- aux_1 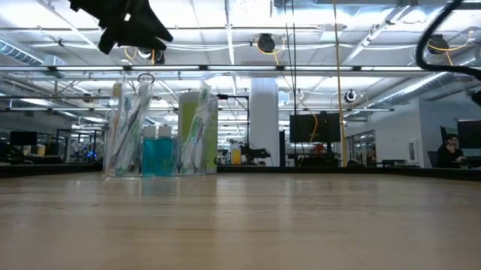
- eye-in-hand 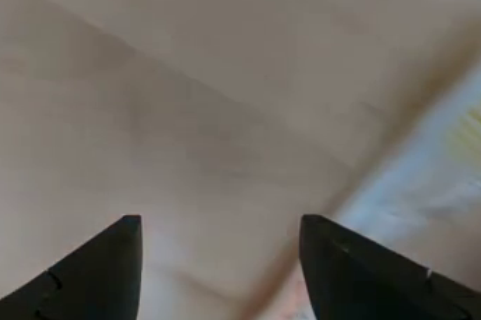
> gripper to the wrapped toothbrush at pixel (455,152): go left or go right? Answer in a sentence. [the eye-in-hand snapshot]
With the gripper as reference, the wrapped toothbrush at pixel (455,152) sits to the right.
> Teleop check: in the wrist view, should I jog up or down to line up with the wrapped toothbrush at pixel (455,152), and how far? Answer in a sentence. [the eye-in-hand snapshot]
In the gripper frame, the vertical correction needed to align with the wrapped toothbrush at pixel (455,152) is 1.5 cm up.
